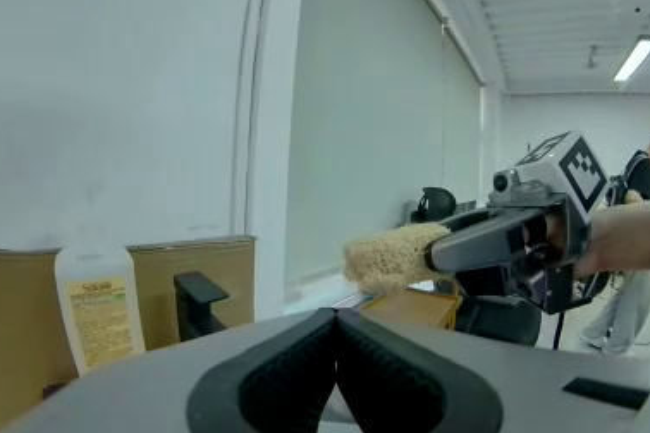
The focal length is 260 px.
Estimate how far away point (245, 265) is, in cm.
49.3
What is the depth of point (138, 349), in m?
0.256
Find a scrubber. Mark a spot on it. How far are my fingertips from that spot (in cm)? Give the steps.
Where the fingertips would meet: pixel (350, 299), depth ~ 11.0 cm
Scrubber: pixel (389, 255), depth ~ 18.8 cm
Forward = object depth - fingertip depth = 18.8 - 11.0 = 7.8 cm
Right of the fingertips ~ 3.4 cm
Down from the fingertips ~ 0.3 cm
Distance = sqrt(forward**2 + right**2 + down**2) = sqrt(7.8**2 + 3.4**2 + 0.3**2) = 8.5 cm
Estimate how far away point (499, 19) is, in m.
2.356
